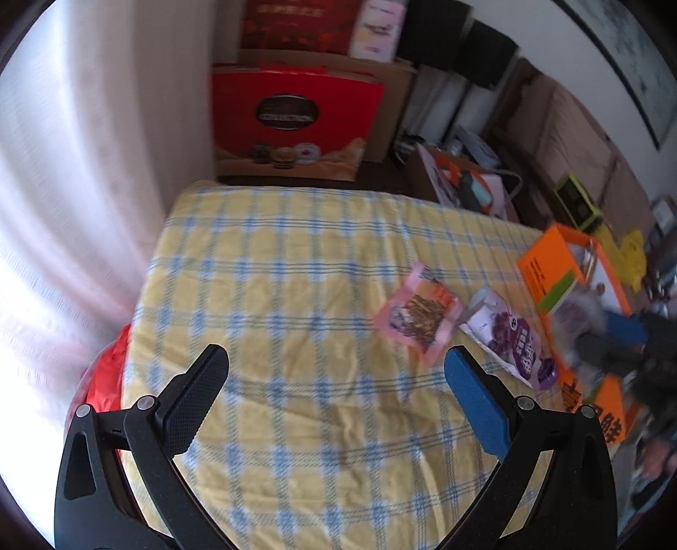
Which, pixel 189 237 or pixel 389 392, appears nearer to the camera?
pixel 389 392

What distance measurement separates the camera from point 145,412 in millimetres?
55

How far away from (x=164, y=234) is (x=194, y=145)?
0.159 m

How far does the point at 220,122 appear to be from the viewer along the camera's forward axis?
0.382 m

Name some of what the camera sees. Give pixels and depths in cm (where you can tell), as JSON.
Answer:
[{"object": "red gift box", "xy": [295, 123], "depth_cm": 41.5}, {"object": "pink packet", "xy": [418, 317], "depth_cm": 19.0}, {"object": "blurred lifted packet", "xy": [571, 305]}, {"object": "cloth", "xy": [295, 275], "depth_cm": 19.9}, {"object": "red bag", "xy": [105, 380]}]

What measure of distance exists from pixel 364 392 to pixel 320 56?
536 mm

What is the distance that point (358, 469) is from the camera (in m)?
0.129

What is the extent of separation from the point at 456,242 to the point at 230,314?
22.6cm

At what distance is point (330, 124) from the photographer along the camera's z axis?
42.7cm

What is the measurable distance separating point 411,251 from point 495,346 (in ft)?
0.368

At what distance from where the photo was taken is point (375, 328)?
18.7 centimetres

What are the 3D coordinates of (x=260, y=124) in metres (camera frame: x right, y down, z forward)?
(-0.137, -0.268, 0.403)

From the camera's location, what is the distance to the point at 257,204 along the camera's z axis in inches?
9.09

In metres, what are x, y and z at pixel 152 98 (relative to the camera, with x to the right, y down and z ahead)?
(-0.170, -0.162, 0.156)

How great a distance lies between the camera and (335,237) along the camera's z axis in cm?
22.5

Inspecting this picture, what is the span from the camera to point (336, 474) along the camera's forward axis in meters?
0.125

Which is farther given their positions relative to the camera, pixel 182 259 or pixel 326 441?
pixel 182 259

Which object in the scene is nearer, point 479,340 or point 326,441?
point 326,441
